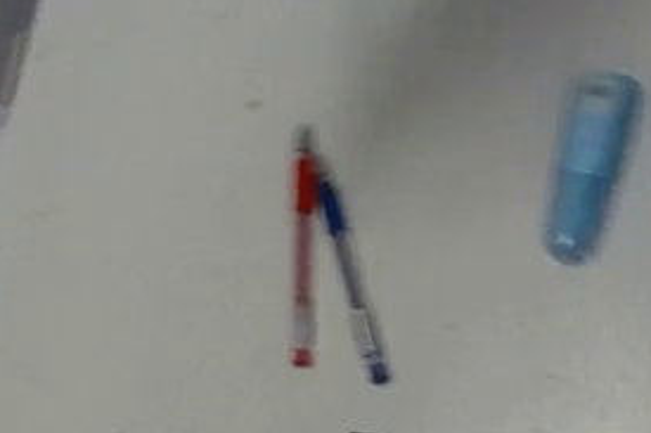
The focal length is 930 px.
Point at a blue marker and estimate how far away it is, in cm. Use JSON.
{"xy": [609, 98], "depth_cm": 39.8}
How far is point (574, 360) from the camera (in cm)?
39.0
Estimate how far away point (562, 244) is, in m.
0.401
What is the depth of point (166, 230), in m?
0.552
